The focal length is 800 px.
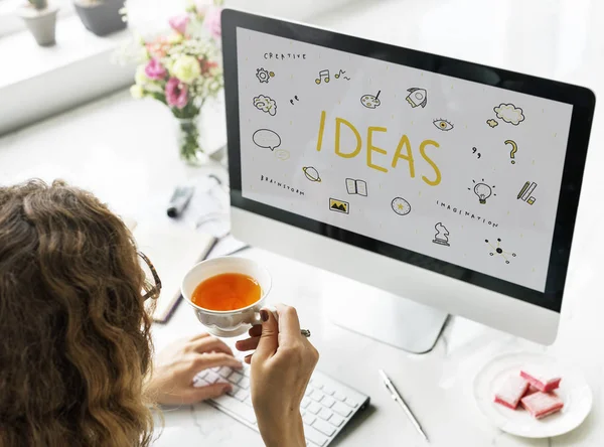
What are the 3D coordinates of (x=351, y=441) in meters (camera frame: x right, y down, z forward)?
(0.07, 0.31, 1.14)

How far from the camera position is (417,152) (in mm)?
1083

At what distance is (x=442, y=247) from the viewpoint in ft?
3.75

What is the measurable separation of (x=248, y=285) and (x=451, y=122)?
38 cm

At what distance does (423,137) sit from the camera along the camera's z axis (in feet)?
3.51

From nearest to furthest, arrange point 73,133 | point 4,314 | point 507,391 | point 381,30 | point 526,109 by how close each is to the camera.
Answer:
1. point 4,314
2. point 526,109
3. point 507,391
4. point 73,133
5. point 381,30

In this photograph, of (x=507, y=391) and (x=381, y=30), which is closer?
(x=507, y=391)

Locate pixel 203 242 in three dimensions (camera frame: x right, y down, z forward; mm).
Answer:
(-184, 35, 1495)

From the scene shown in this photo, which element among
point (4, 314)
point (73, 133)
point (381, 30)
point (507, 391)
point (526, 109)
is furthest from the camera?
point (381, 30)

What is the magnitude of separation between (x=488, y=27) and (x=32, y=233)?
70.8 inches

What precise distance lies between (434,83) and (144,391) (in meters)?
0.56

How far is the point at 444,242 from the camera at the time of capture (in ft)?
3.72

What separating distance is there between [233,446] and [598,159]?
1.02 m

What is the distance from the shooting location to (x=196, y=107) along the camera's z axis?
5.47 feet

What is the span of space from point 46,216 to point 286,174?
47 centimetres

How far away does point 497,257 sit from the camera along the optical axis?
3.60 ft

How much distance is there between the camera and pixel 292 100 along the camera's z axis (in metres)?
1.15

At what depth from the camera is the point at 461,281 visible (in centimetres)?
116

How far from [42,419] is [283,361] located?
1.06 feet

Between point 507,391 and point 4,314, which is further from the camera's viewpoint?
point 507,391

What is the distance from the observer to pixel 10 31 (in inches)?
81.6

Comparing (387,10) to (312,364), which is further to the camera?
(387,10)

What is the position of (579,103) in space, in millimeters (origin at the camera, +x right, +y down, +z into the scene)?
(326, -142, 940)
